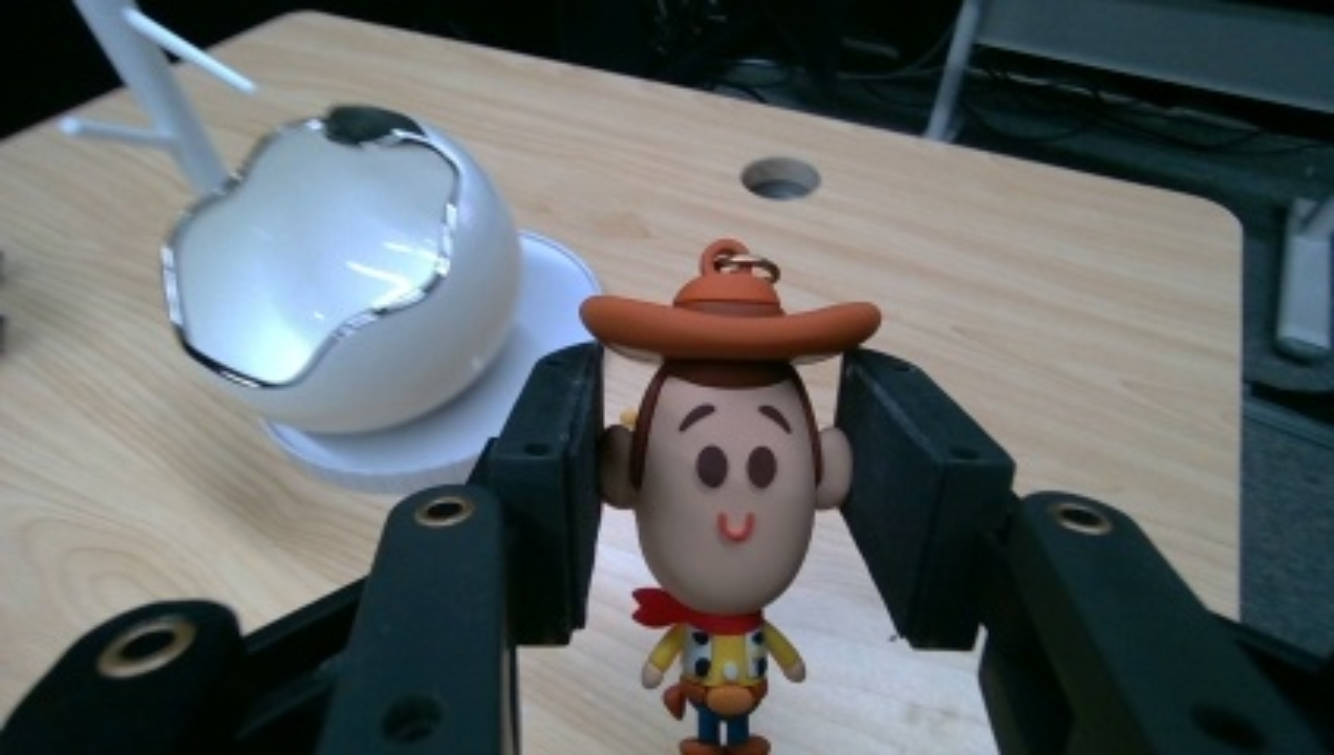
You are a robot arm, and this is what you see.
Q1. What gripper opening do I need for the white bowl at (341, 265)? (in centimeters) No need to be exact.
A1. For the white bowl at (341, 265), the width is 12 centimeters.

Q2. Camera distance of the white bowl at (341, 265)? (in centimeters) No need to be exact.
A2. Relative to the camera, the white bowl at (341, 265) sits at a depth of 30 centimeters.

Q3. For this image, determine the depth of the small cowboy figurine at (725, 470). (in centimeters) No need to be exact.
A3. The camera sees the small cowboy figurine at (725, 470) at a depth of 9 centimeters.

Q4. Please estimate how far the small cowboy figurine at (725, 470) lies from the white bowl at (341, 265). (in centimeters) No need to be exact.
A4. Measured point to point, the small cowboy figurine at (725, 470) and the white bowl at (341, 265) are 26 centimeters apart.

